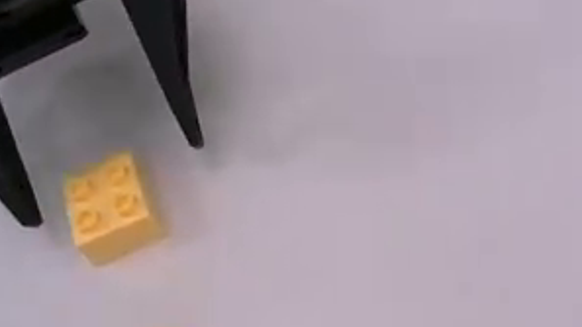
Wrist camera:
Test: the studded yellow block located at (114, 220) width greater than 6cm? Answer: no
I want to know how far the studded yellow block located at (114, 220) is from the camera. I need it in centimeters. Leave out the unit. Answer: 30.6
